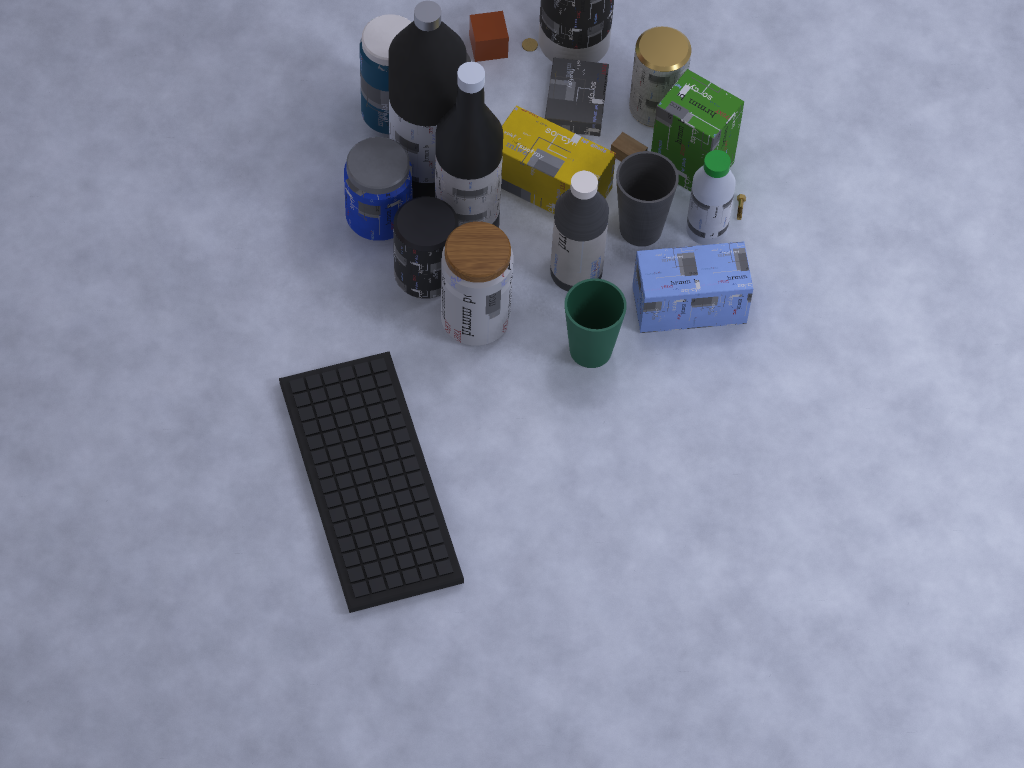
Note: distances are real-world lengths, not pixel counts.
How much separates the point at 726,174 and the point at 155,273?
671 millimetres

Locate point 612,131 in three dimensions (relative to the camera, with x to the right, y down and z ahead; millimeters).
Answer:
(121, -304, 3452)

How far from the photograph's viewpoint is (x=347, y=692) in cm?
307.6

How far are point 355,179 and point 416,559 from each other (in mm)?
452

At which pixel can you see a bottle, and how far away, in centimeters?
[422,89], 319.7 centimeters

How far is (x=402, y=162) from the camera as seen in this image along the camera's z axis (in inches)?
129.34

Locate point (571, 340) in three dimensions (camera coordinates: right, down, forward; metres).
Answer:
(0.067, -0.049, 3.249)

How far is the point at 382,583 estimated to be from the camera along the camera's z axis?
3.123 m

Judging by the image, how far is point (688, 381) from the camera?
3.281 m

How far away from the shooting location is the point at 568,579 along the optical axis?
315.1 centimetres

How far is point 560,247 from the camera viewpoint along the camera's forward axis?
128.71 inches

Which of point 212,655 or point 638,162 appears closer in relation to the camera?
point 212,655

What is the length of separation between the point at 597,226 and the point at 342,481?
0.405 m

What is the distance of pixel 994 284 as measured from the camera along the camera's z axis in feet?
11.019

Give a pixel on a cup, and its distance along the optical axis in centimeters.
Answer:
(593,320), 328.8 centimeters

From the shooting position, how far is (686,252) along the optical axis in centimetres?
327.6

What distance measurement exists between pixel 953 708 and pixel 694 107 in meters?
0.755

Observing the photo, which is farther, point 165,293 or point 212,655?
point 165,293
